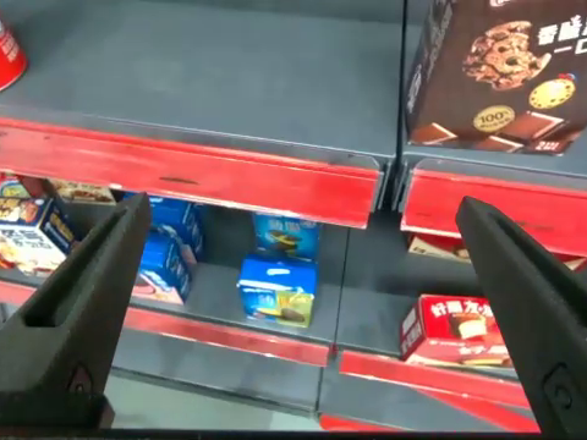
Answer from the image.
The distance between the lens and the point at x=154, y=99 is twenty-eight centimetres.
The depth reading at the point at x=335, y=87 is twenty-nine centimetres.
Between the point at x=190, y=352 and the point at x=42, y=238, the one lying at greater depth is the point at x=190, y=352.
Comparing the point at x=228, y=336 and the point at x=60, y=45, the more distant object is the point at x=228, y=336.
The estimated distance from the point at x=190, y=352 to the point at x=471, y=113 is ninety centimetres.
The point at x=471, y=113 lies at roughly twenty-two centimetres from the camera.
